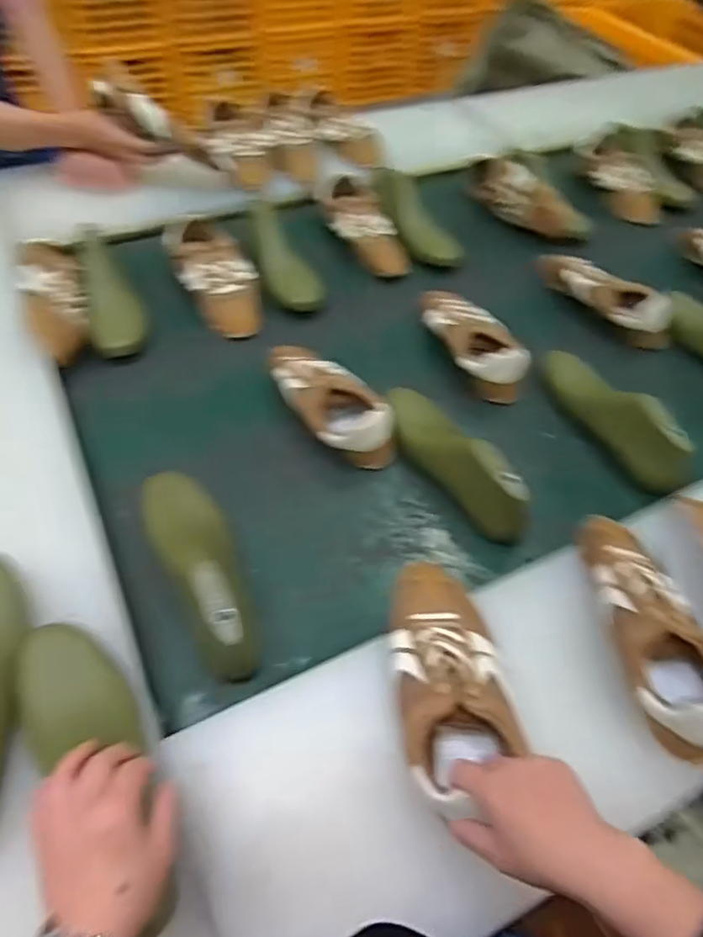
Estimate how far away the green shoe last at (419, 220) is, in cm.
106.4
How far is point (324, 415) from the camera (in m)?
0.761
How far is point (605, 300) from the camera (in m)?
0.940
